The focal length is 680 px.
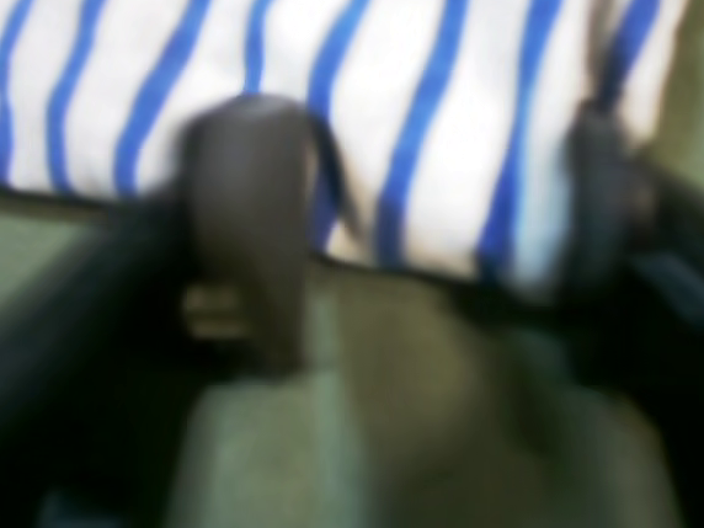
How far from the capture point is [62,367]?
0.068 m

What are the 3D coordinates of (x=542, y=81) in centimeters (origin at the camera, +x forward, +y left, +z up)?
(9.2, -2.7, 2.6)

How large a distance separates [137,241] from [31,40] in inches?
2.36

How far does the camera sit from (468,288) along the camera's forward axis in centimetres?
10.3

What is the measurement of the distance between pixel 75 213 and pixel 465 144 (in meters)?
0.075

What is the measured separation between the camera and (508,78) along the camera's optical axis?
0.094m

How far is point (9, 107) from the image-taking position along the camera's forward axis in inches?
4.81

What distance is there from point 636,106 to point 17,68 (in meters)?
0.104

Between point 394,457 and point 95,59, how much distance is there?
82mm

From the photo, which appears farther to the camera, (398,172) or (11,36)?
(11,36)

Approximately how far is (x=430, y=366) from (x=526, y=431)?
0.017m

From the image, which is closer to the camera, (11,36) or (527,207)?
(527,207)

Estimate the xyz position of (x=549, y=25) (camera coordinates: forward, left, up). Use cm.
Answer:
(9.2, -2.8, 3.4)

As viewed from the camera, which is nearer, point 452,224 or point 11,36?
point 452,224

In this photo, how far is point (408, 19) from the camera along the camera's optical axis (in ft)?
0.329

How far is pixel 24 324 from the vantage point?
0.073 meters

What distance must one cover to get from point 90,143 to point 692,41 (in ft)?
0.340

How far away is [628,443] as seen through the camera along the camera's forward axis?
9.5 cm

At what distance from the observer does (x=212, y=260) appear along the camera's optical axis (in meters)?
0.089

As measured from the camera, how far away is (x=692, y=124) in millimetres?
106

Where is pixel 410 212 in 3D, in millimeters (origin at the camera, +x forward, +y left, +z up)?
(95, -9, 7)
